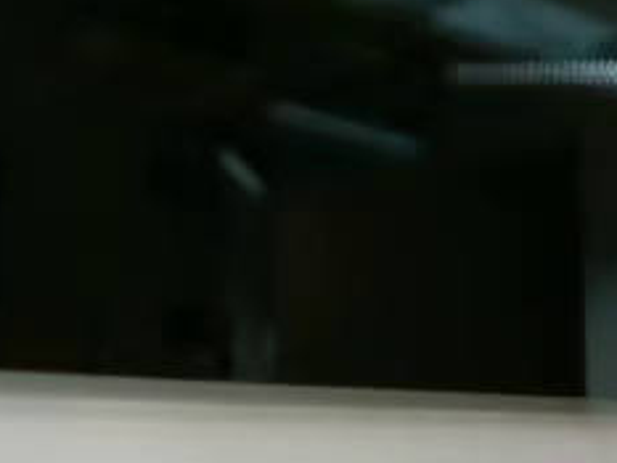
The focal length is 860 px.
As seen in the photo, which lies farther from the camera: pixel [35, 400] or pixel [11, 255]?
Pixel [11, 255].

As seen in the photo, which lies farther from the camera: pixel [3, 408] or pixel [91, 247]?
Pixel [91, 247].

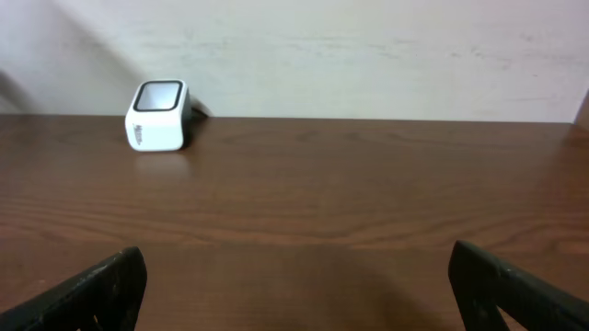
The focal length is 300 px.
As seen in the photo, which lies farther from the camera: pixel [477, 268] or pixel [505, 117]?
Pixel [505, 117].

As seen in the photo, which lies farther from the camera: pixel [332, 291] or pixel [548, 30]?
Pixel [548, 30].

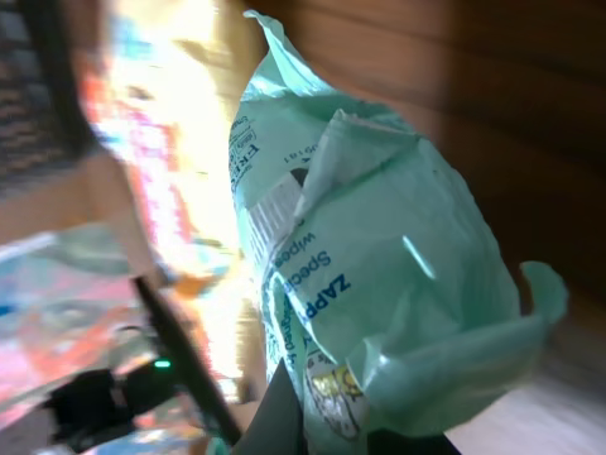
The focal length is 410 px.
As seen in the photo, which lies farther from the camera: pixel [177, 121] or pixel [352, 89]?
Pixel [177, 121].

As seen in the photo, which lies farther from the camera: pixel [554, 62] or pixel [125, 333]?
Pixel [125, 333].

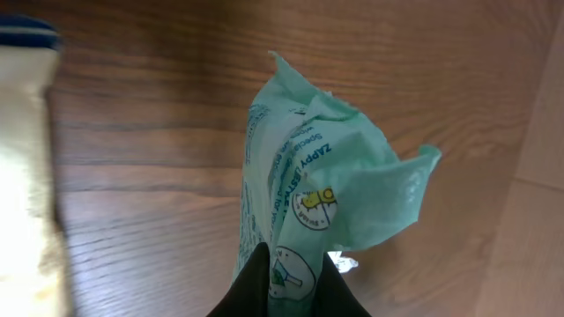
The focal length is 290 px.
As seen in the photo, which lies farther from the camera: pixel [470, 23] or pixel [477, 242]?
Pixel [477, 242].

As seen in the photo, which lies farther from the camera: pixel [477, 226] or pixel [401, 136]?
Pixel [477, 226].

